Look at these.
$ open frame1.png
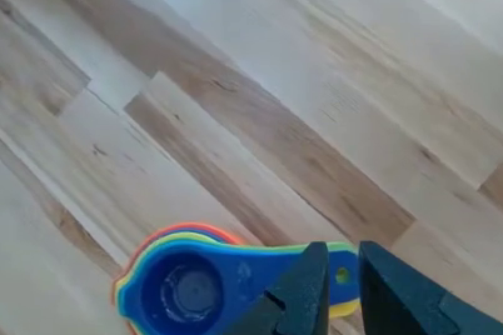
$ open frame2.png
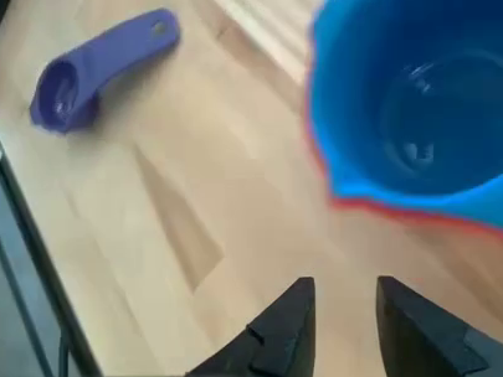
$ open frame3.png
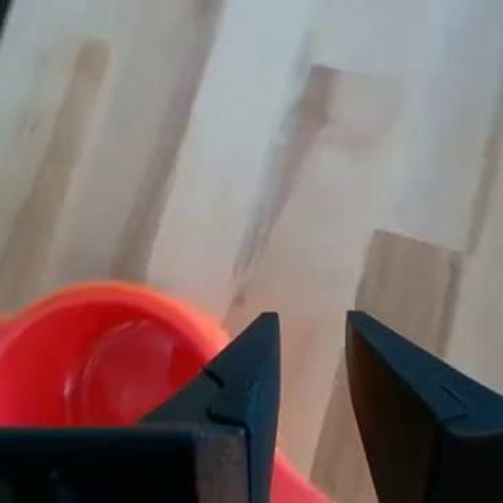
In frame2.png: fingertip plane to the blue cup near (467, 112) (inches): 3
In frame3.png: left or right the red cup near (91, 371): left
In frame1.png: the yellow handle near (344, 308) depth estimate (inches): 9
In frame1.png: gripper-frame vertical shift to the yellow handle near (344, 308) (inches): down 4
